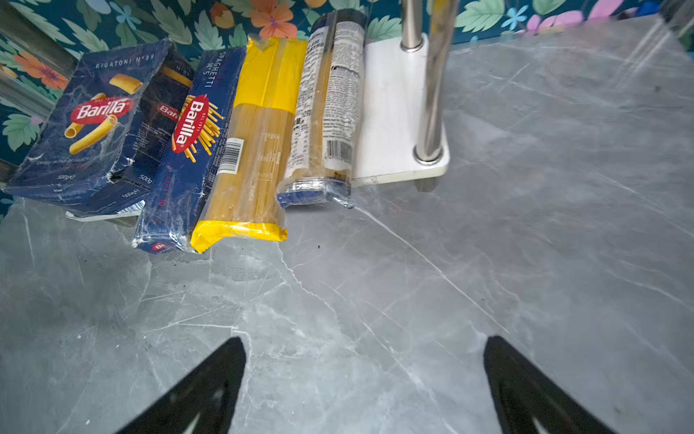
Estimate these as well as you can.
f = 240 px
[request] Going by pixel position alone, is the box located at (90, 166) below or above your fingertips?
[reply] Above
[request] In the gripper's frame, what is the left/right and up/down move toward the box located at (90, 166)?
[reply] Left by 0.282 m; up by 0.011 m
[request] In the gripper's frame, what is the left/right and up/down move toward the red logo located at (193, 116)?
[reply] Left by 0.194 m; up by 0.051 m
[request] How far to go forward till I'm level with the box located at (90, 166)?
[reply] Approximately 0.186 m
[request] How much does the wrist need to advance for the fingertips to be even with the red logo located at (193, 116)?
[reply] Approximately 0.239 m
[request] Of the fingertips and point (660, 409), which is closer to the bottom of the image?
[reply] Point (660, 409)
